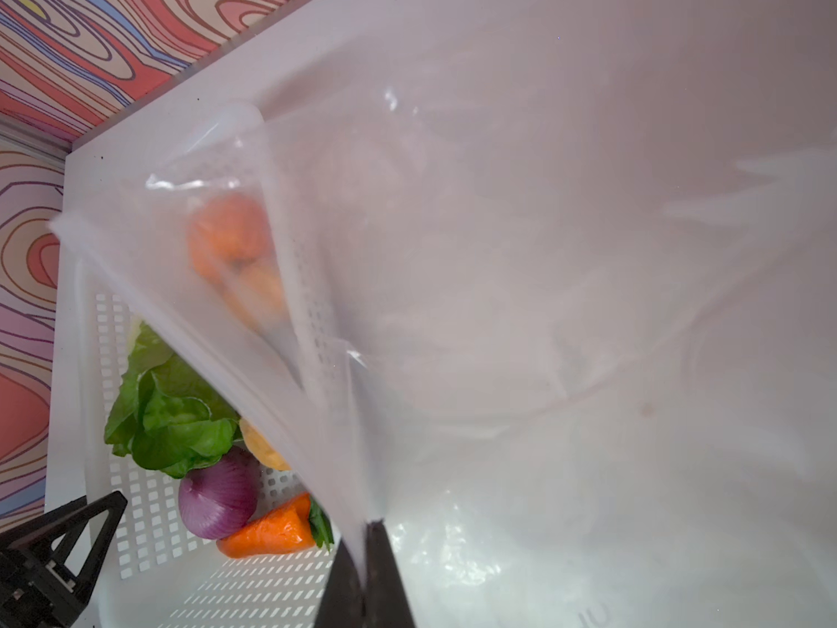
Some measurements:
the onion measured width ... 7 centimeters
